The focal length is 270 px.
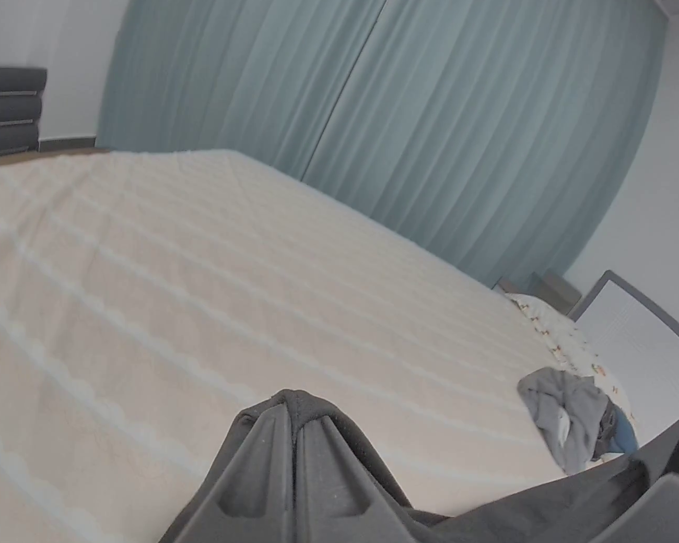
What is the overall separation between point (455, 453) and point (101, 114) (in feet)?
8.09

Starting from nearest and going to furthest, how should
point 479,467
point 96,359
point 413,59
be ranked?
point 96,359
point 479,467
point 413,59

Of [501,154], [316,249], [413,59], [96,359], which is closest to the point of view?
[96,359]

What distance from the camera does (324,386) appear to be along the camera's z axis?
27.2cm

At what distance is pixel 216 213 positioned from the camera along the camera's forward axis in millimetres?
486

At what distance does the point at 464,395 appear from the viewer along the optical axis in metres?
0.39

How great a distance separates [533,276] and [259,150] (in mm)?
1833

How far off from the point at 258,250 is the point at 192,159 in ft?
1.79

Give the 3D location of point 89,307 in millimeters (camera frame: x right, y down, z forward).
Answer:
(-231, 34, 185)

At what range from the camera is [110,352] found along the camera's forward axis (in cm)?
16.9

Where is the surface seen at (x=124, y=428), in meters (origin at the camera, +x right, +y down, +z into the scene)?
(-0.144, 0.111, 0.133)

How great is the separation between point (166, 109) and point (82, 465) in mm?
1841

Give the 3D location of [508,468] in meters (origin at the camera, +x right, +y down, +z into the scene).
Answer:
(0.240, 0.262, 0.292)

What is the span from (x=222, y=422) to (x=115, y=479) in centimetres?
9.0

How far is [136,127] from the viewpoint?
4.343 feet

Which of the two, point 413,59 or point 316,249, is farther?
point 413,59

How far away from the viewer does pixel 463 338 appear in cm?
57.2

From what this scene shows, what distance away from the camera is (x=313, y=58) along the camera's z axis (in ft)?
3.76

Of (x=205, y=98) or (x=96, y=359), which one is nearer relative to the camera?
(x=96, y=359)

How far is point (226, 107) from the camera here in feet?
4.15

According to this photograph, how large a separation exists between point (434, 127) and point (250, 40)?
1.06 metres

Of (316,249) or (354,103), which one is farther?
(354,103)

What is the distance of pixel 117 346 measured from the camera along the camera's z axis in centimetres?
17.7
